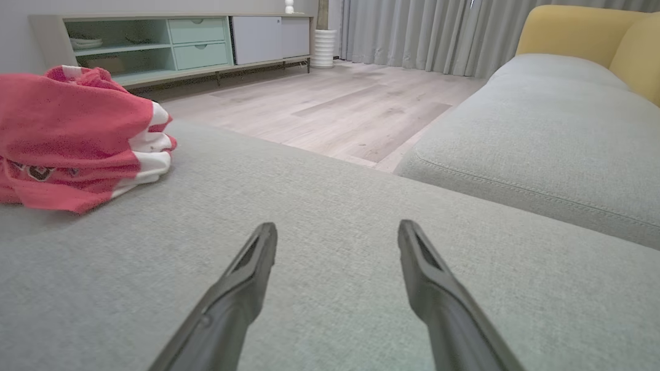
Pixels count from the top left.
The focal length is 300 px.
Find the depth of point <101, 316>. 168 mm from the camera.
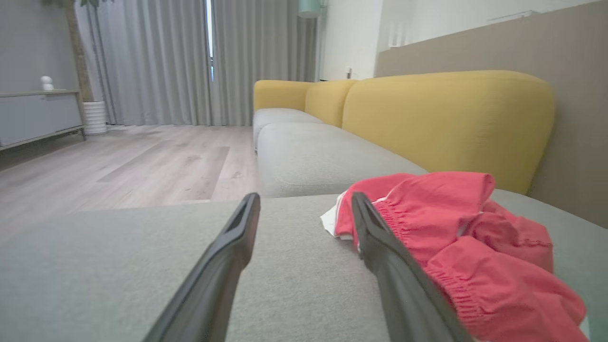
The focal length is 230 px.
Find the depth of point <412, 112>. 953 mm from the camera.
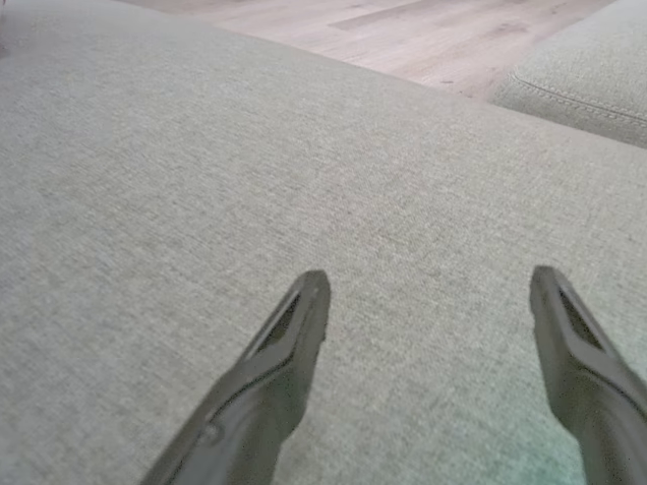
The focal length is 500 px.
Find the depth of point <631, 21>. 492 mm from the camera.
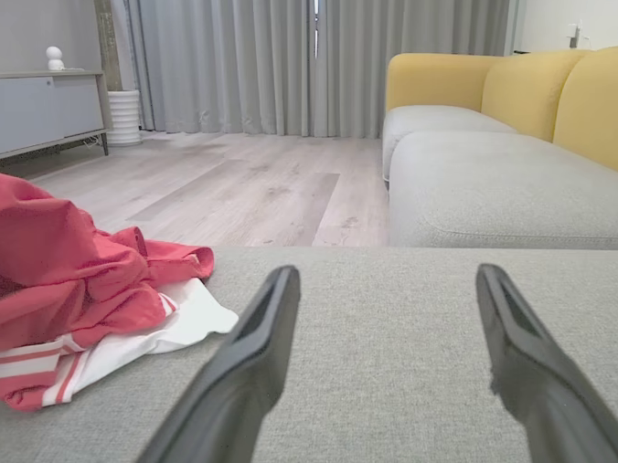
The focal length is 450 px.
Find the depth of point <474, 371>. 275 mm from the camera.
